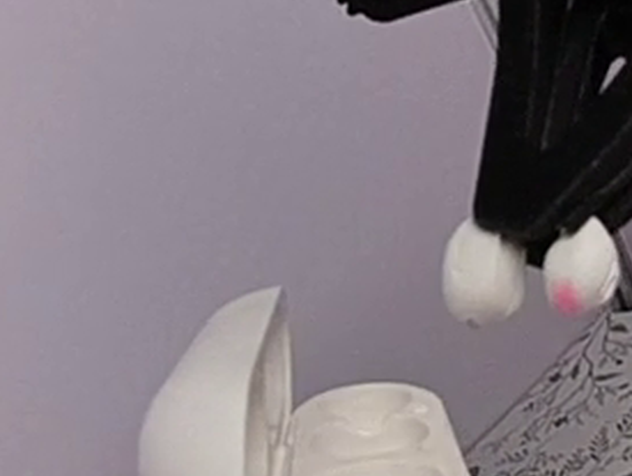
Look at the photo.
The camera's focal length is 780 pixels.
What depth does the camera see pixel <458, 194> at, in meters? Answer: about 0.754 m
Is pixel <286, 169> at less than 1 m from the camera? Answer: yes
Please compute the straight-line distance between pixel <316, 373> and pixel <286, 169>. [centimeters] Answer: about 17.1 cm
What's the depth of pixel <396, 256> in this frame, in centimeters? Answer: about 70.2 cm
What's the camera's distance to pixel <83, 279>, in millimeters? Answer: about 550 mm
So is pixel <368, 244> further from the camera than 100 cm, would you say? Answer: no
